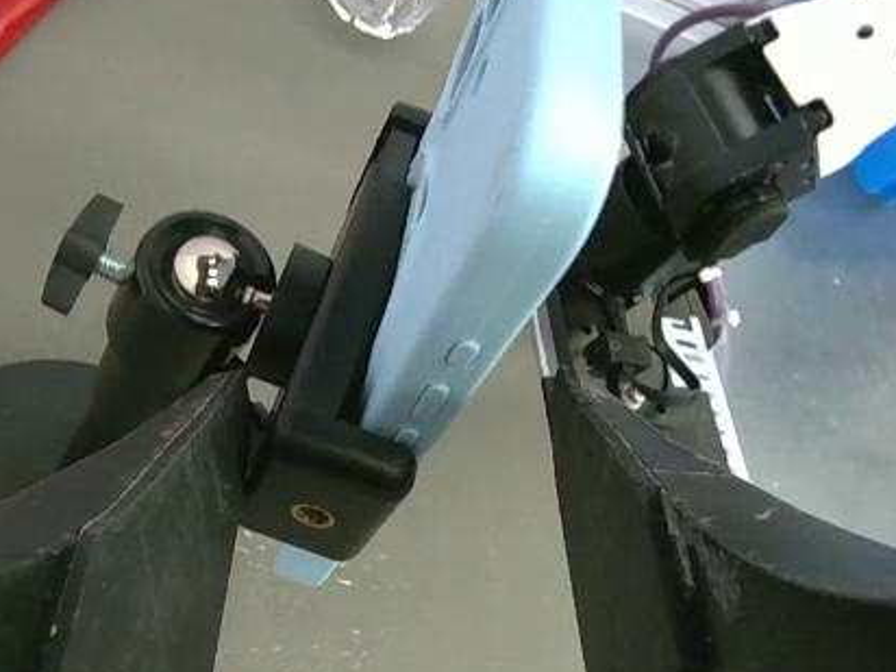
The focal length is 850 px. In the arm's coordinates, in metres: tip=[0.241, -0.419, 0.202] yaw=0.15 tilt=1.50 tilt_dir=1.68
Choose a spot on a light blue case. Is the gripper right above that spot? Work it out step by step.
Light blue case: pixel (514, 168)
Where the gripper would land: (160, 626)
Offset right in the image ≈ -0.016 m (measured in the arm's xy plane; from this camera angle, the point appears right of the landing spot)
Offset up in the image ≈ -0.008 m (measured in the arm's xy plane; from this camera angle, the point appears above the landing spot)
Image right, in the arm's axes = (cos(yaw), sin(yaw)) = (cos(0.15), sin(0.15)) = (0.989, 0.149)
Image up, in the arm's axes = (-sin(yaw), cos(yaw)) = (-0.149, 0.989)
Move = offset right · image right + offset up · image up = -0.016 · (0.989, 0.149) + (-0.008) · (-0.149, 0.989) = (-0.015, -0.010) m
Goal = tip + move = (0.241, -0.419) + (-0.015, -0.010) = (0.226, -0.429) m
Length of the move = √((-0.015)² + (-0.010)²) = 0.018 m
Lined up (within 0.02 m)? 0.018 < 0.02, so yes
